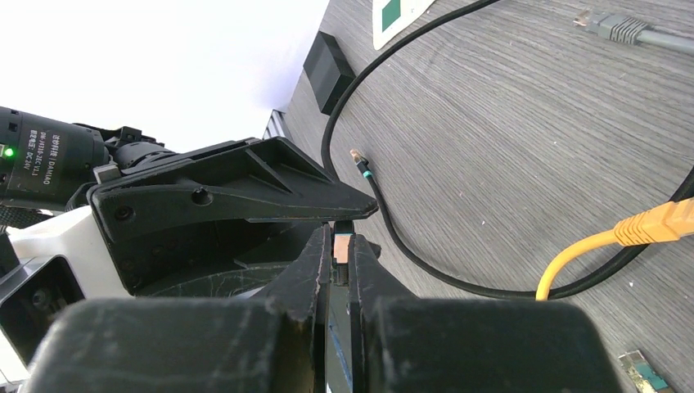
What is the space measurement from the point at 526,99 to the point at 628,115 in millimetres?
71

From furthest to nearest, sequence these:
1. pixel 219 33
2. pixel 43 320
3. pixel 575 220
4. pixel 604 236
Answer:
pixel 219 33
pixel 575 220
pixel 604 236
pixel 43 320

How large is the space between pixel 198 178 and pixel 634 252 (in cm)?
23.6

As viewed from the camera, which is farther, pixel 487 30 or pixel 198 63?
pixel 198 63

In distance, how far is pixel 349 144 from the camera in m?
0.483

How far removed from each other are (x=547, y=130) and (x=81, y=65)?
0.715 meters

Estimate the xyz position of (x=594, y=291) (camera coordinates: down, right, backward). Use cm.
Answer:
(5.6, 14.6, -20.8)

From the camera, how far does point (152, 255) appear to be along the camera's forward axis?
17.4 cm

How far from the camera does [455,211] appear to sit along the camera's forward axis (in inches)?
12.11

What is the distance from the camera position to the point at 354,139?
47.1 cm

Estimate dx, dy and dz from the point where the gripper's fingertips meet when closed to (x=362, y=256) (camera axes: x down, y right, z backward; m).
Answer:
(0.001, 0.007, 0.039)

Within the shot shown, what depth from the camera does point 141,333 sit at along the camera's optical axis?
0.105ft

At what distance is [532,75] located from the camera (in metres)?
0.262

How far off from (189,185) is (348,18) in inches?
18.25

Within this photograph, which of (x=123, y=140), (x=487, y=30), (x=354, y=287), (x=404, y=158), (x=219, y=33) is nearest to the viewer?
(x=354, y=287)

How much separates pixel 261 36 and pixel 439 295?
581 mm

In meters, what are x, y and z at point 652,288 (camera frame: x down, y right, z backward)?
(0.048, 0.161, -0.185)

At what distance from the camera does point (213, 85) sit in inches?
27.43

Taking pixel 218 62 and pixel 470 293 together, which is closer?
pixel 470 293

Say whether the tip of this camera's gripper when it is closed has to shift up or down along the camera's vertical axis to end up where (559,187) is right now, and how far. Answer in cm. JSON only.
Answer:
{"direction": "up", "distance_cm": 2.3}

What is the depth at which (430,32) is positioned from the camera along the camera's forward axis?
369mm

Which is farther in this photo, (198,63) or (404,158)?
(198,63)

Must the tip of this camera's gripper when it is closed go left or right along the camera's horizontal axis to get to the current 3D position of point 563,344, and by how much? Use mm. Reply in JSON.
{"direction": "right", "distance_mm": 22}

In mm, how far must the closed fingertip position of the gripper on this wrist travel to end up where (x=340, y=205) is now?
20

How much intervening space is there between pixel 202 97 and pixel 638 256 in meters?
0.721

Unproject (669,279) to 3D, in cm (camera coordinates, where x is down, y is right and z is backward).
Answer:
(4.2, 16.5, -18.1)

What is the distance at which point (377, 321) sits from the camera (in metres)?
0.035
